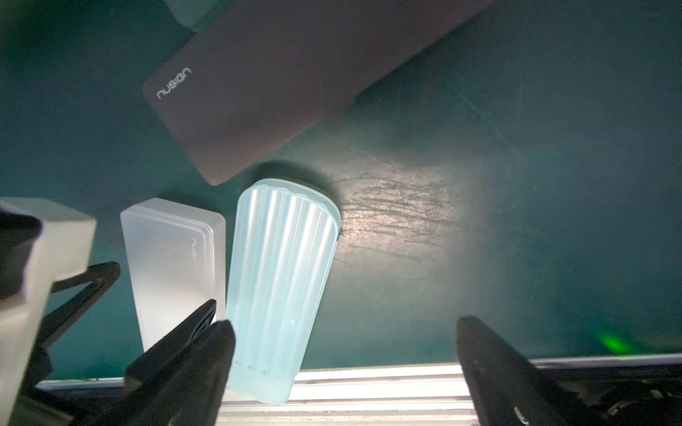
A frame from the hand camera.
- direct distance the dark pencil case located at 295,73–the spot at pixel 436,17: 75 mm
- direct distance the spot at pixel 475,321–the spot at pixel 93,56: 271 mm
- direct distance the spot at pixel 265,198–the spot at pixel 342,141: 66 mm
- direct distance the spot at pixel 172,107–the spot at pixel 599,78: 253 mm
